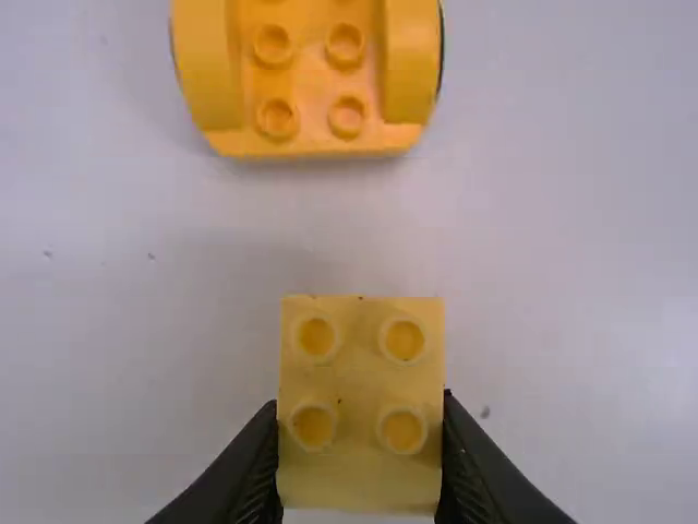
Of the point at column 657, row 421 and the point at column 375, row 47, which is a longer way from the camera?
point at column 657, row 421
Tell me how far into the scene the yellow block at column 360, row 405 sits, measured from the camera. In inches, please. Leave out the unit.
3.3
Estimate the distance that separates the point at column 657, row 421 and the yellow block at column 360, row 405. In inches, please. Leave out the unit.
4.1
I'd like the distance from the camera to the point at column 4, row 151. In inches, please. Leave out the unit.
4.5
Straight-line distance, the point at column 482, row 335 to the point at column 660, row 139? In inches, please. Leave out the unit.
3.1
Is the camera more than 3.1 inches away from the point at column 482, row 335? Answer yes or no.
Yes.
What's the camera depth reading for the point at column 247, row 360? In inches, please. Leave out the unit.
4.8
